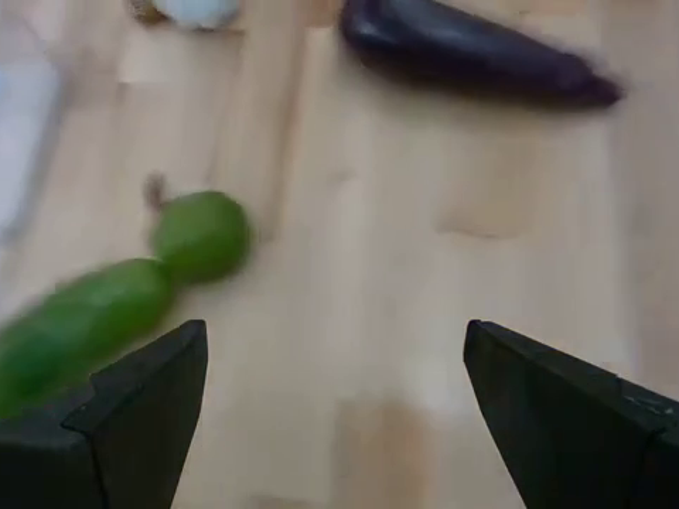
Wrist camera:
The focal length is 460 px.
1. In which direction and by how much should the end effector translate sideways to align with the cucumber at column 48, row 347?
Left by 13.3 centimeters.
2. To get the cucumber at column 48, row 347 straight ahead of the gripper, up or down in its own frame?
Down.
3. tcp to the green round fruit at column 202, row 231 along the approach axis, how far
12.0 centimeters.
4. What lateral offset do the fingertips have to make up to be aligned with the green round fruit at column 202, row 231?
Left by 5.7 centimeters.
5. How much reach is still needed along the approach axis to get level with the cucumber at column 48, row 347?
9.9 centimeters.
